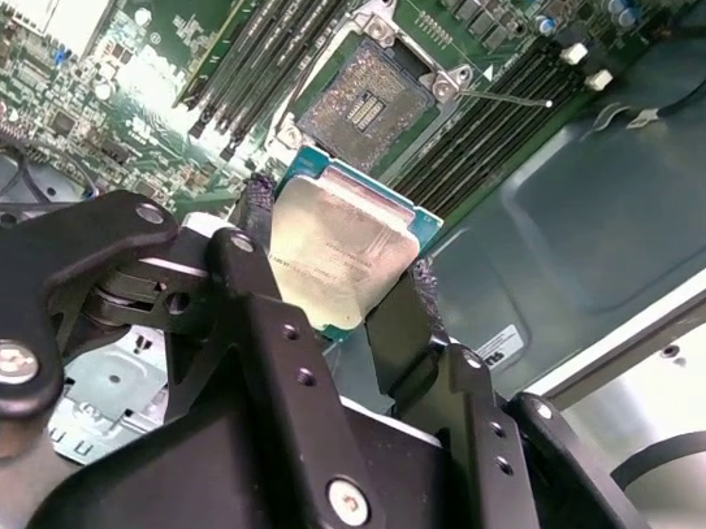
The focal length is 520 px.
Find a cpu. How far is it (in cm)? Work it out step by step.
Pixel: (347, 247)
Edges: (272, 210), (394, 284)
Size in the image = √((394 − 272)² + (284 − 210)²) = 143 px
Real size ≈ 4.2 cm
Depth = focal length × real size ÷ size in the image = 520 × 4.2 ÷ 143 = 15.3 cm
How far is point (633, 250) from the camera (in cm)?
20.2
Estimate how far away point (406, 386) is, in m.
0.130
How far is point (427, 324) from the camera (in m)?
0.132
